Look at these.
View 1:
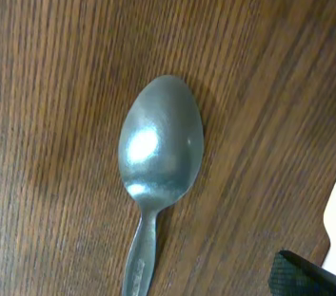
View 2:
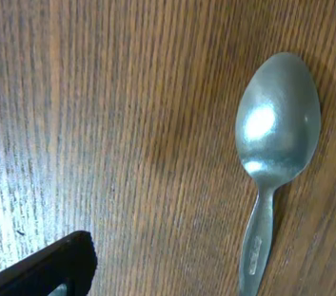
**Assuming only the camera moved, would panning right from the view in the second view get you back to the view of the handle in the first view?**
yes

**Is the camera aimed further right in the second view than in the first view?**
no

